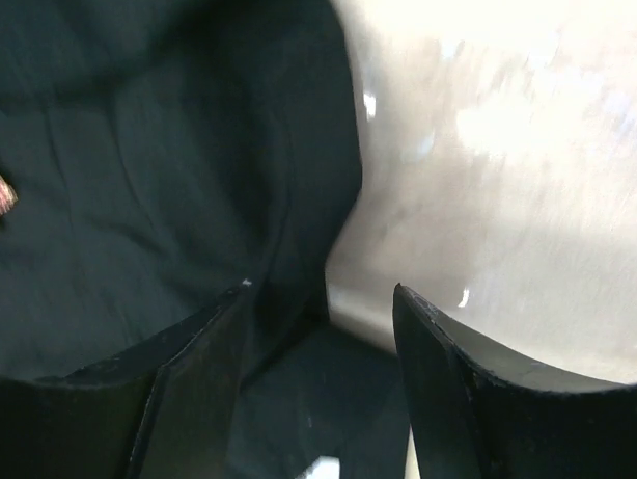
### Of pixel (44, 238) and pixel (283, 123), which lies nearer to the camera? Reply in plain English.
Between pixel (44, 238) and pixel (283, 123), the one closer to the camera is pixel (283, 123).

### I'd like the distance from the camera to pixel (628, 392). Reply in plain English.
The estimated depth of pixel (628, 392) from the camera is 3.9 cm.

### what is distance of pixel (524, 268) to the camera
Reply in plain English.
Pixel (524, 268) lies at roughly 15.1 cm from the camera.

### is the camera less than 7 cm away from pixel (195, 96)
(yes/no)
No.

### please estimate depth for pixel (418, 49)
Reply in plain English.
In camera coordinates, pixel (418, 49) has a depth of 13.7 cm.

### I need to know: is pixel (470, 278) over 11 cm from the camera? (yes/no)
Yes.

